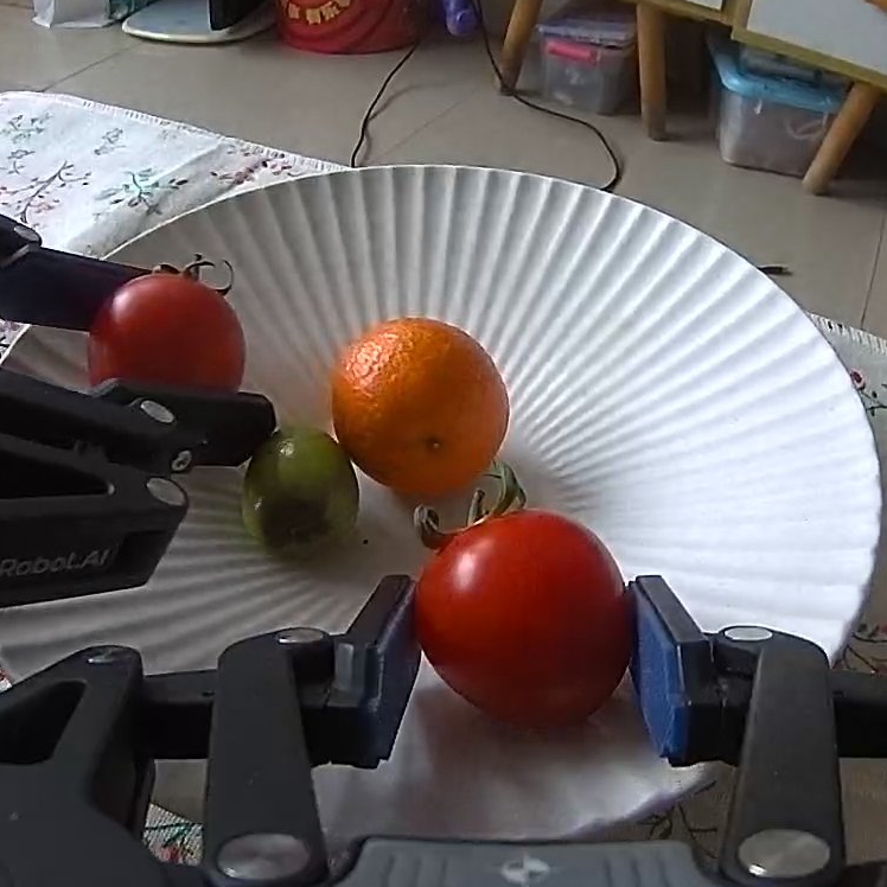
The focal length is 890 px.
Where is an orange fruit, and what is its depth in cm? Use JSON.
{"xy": [420, 403], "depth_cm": 20.0}
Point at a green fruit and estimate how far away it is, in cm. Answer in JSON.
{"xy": [301, 484], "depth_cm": 18.9}
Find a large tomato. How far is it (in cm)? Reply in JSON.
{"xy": [525, 617], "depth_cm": 12.5}
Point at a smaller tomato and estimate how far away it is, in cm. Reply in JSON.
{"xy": [163, 329], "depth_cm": 18.4}
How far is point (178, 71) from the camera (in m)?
1.20
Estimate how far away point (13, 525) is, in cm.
10.6
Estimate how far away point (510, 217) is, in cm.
26.7
